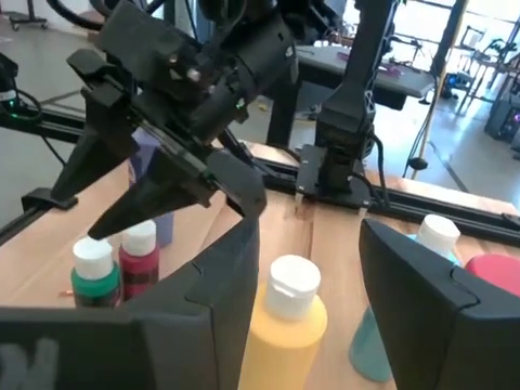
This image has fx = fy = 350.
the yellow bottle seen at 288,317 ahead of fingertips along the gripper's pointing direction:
56 millimeters
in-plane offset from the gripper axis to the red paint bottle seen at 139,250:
129 millimeters left, then 88 millimeters down
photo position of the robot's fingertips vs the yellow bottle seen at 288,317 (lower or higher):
higher
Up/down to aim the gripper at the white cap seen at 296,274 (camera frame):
down
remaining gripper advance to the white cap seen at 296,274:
62 millimeters
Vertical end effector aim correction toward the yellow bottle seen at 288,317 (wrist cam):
down
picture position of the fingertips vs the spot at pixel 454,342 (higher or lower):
higher
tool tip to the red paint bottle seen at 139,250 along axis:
159 millimeters
